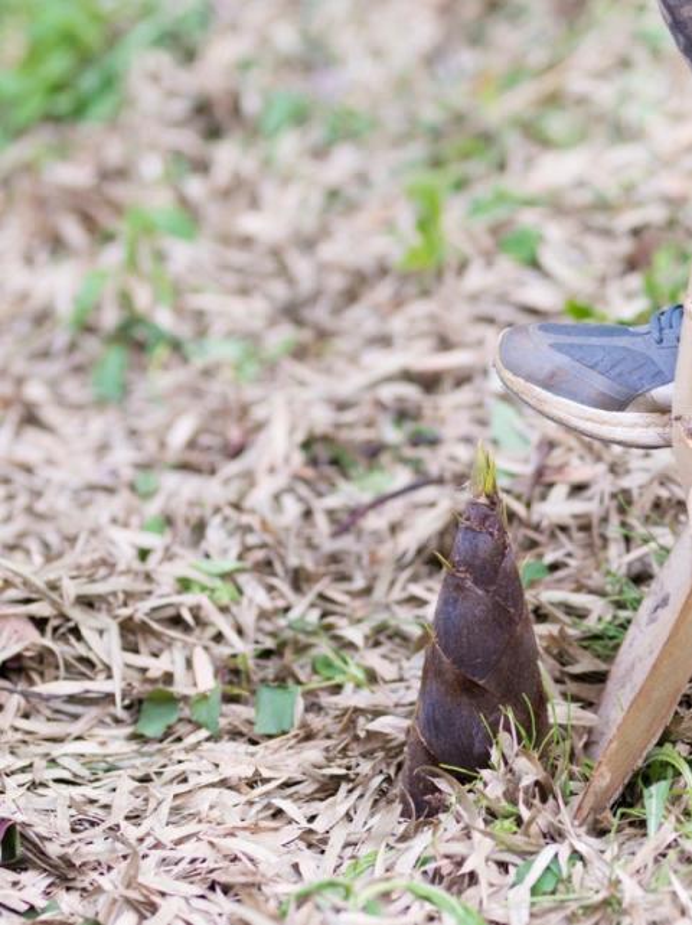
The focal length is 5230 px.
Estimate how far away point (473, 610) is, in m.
2.68
